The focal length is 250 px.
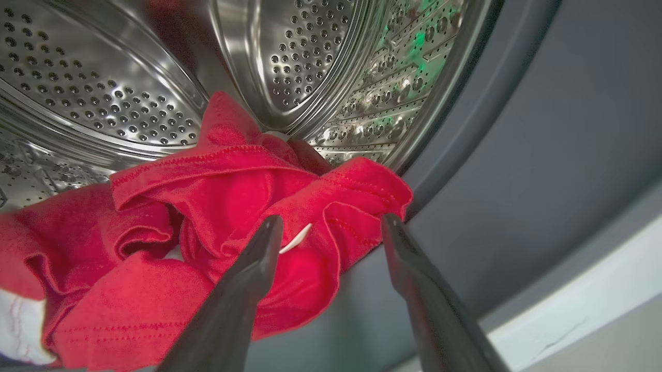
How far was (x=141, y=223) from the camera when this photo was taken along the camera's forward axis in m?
0.115

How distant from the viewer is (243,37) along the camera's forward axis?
304 mm

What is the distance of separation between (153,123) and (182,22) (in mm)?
134

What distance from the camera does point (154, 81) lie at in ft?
0.995

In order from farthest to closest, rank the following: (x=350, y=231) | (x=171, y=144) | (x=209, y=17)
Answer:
1. (x=171, y=144)
2. (x=209, y=17)
3. (x=350, y=231)

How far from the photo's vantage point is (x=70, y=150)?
0.971 ft

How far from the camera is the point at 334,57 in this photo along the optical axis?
1.093ft

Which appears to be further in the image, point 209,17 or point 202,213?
point 209,17

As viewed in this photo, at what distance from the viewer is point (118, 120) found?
313 millimetres

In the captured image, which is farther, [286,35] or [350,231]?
[286,35]

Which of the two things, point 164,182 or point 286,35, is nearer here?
point 164,182

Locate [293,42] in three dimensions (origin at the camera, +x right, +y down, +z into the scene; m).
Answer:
(-0.050, -0.208, 0.321)

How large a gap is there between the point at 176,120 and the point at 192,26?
120mm

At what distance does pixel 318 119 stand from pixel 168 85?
0.199 meters

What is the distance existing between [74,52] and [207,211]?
31.8 cm

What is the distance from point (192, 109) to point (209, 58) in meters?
0.072

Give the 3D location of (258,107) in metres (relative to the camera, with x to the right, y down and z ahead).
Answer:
(-0.105, -0.134, 0.357)

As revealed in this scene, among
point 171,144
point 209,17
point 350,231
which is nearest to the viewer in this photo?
point 350,231

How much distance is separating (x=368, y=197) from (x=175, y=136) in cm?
34.6

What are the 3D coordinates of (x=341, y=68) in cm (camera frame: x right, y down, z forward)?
(1.3, -17.7, 33.1)

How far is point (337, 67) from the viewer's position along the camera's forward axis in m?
0.336

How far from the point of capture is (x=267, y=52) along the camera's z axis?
0.323 m

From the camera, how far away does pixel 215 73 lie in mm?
317
